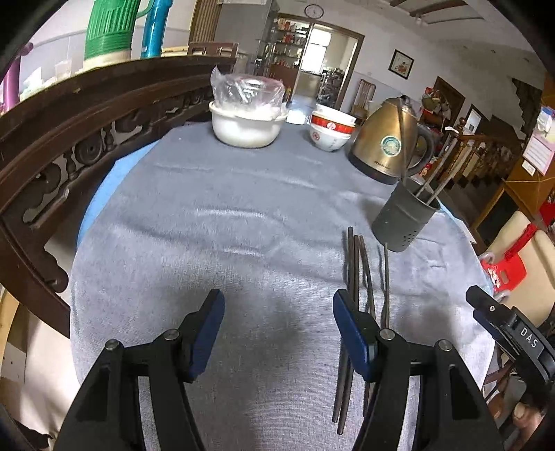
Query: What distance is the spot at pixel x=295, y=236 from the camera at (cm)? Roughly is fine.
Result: around 28 centimeters
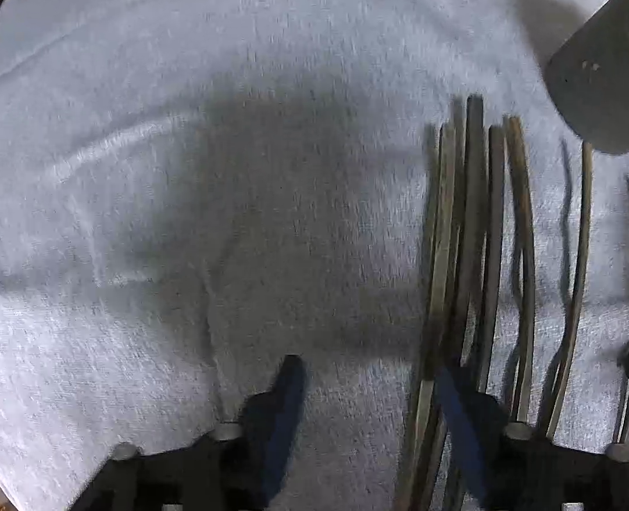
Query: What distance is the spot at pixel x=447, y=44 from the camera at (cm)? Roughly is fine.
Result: around 16 centimeters
